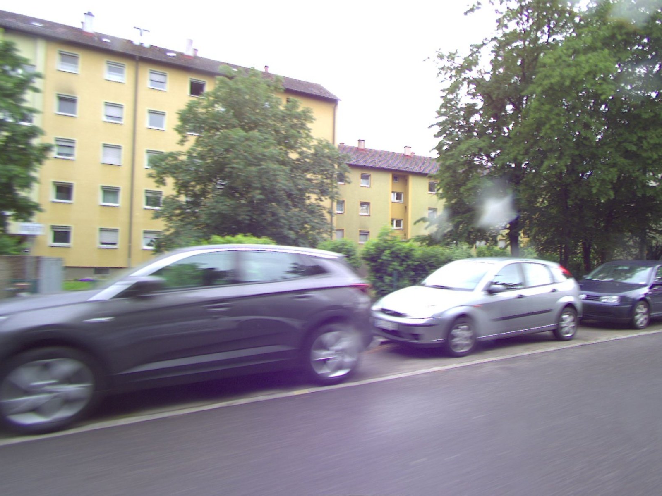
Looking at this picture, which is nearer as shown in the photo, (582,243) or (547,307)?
(547,307)

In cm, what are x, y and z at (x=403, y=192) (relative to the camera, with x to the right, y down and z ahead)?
(765, -559, 4261)

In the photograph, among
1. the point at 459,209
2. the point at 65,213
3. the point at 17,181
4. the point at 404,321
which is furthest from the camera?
the point at 65,213

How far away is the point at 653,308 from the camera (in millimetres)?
8854

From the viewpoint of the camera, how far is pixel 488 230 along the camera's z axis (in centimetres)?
1829

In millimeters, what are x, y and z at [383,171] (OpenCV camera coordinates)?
(5360, -7469, 41135)

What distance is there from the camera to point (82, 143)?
92.6 feet

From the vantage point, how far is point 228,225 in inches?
751

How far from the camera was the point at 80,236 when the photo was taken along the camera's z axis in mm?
28064

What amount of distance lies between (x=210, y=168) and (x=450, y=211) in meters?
11.9

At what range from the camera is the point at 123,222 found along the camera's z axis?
95.2 feet

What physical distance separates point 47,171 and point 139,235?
6.49 metres

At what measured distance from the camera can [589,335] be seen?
7181mm

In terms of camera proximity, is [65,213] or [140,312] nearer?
[140,312]

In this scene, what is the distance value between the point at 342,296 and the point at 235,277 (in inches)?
49.6

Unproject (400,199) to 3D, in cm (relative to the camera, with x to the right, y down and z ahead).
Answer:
(739, -495, 4268)

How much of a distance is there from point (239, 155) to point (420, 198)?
2690 centimetres

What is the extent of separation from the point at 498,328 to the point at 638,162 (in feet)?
42.5

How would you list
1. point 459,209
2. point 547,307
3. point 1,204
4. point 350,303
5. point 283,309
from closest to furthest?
point 283,309
point 350,303
point 547,307
point 1,204
point 459,209

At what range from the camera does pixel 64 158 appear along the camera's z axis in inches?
1096

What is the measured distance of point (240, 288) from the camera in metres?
4.34

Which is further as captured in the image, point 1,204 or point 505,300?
point 1,204

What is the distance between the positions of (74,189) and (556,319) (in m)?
29.9
